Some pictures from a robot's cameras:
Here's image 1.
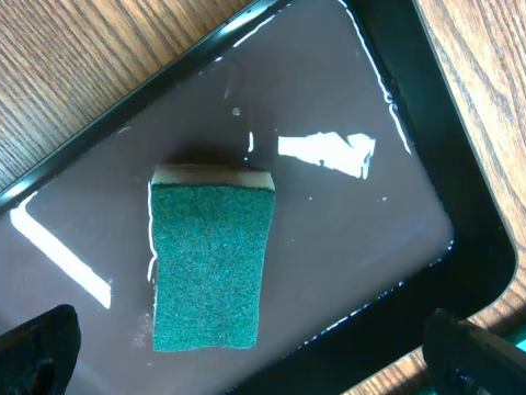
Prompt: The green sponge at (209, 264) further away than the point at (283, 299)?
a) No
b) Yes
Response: a)

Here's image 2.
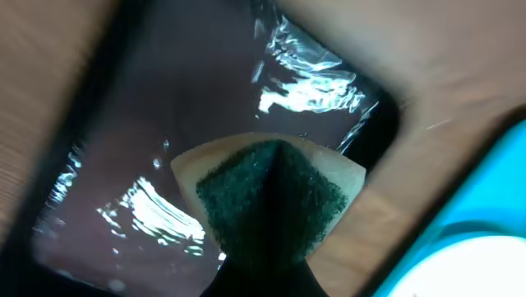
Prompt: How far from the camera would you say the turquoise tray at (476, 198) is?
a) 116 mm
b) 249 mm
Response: b)

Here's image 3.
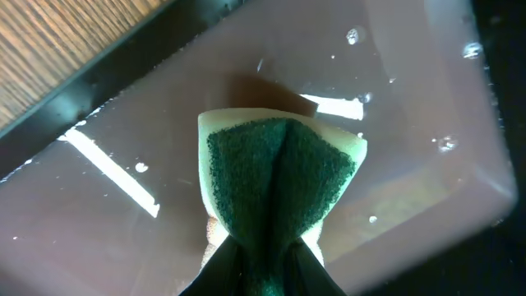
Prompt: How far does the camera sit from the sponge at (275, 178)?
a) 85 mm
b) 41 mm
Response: a)

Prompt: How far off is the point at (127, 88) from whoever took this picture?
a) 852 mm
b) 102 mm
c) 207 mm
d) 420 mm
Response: b)

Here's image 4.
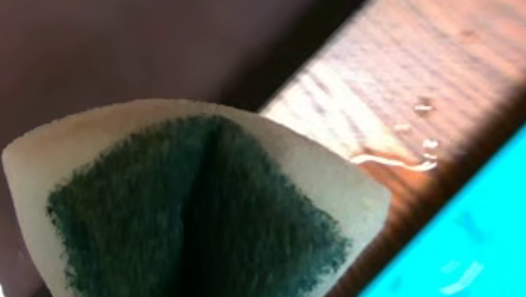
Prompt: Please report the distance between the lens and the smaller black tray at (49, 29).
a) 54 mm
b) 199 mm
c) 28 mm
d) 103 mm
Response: b)

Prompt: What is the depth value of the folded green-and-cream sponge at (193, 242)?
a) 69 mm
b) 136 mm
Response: a)

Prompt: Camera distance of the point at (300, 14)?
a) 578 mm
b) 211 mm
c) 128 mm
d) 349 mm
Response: b)

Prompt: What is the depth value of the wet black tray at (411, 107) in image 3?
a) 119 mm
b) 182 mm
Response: a)

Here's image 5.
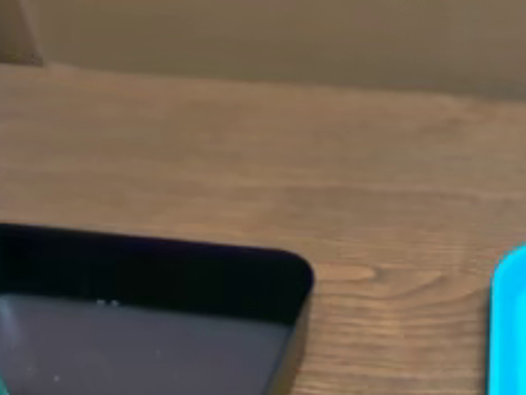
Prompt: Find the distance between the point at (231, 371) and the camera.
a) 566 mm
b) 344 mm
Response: b)

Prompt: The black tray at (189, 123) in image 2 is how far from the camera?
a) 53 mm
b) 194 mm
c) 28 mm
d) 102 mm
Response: b)

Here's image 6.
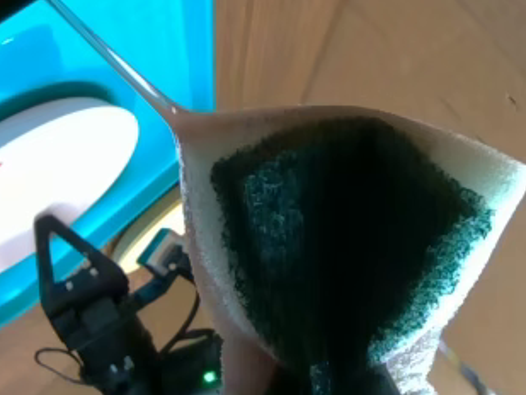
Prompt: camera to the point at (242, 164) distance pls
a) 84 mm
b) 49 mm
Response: a)

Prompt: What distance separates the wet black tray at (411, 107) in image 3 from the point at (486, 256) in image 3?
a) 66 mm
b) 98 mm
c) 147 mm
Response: b)

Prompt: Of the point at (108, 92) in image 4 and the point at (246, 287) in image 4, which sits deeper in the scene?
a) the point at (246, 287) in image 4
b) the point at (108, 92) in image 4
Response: b)

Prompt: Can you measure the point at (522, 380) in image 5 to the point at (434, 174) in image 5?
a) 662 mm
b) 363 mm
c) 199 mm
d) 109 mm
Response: c)

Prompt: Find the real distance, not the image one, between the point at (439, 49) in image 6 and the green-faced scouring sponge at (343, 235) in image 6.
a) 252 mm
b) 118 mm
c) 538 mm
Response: c)

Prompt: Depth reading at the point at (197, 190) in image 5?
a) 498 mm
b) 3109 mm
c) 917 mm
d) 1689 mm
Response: a)

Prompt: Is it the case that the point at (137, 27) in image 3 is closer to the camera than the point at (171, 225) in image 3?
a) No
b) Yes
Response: b)

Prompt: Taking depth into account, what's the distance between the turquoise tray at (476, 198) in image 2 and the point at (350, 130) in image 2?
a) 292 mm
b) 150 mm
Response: b)

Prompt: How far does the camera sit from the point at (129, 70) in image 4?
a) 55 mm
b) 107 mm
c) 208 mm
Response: c)

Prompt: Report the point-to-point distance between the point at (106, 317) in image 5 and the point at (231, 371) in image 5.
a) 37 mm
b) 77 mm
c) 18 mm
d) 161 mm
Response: b)

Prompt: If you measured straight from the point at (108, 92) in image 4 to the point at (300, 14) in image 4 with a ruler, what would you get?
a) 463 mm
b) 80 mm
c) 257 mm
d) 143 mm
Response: b)

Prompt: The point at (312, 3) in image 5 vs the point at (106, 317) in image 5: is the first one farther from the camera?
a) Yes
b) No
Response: a)

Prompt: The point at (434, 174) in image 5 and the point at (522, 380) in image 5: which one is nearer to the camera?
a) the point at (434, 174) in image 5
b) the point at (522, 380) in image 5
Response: b)

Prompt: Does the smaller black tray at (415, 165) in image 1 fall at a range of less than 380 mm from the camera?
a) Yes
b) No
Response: a)

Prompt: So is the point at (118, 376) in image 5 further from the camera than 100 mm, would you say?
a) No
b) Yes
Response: b)

